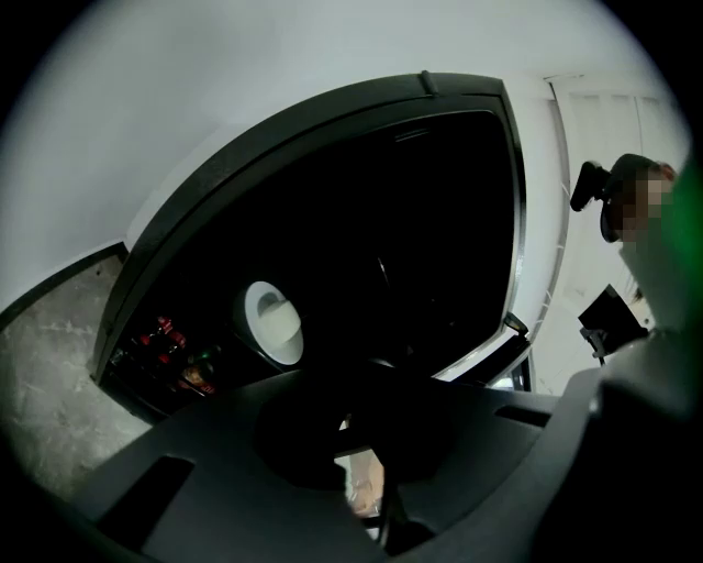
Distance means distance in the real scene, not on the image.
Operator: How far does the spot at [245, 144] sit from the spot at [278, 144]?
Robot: The distance from the spot at [278, 144] to the spot at [245, 144] is 0.018 m.
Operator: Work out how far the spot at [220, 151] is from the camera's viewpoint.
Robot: The depth of the spot at [220, 151] is 0.061 m.
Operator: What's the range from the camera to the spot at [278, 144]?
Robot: In this image, the depth of the spot at [278, 144] is roughly 0.069 m.
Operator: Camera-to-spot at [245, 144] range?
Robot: In camera coordinates, the spot at [245, 144] has a depth of 0.064 m.
